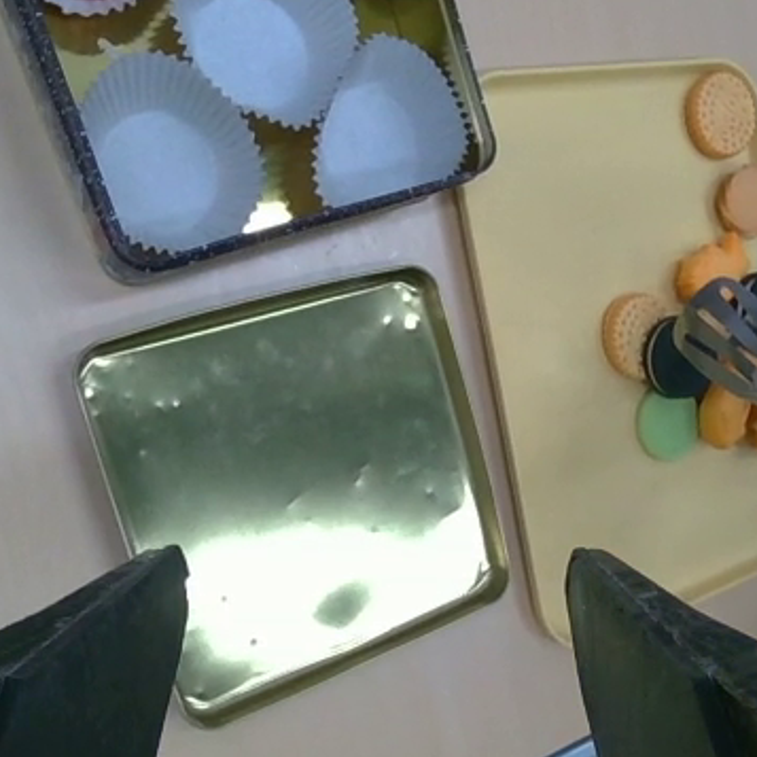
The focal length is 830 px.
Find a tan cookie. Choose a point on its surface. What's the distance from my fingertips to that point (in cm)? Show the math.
Where the fingertips would meet: at (376, 562), depth ≈ 14.9 cm
Tan cookie: at (722, 104), depth ≈ 47.6 cm
Forward = object depth − fingertip depth = 47.6 − 14.9 = 32.7 cm
Right of the fingertips ≈ 18.7 cm
Down from the fingertips ≈ -22.8 cm
Distance = √(forward² + right² + down²) = √(32.7² + 18.7² + (-22.8)²) = 44.0 cm
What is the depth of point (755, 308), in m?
0.394
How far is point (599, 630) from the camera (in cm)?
13.0
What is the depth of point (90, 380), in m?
0.339
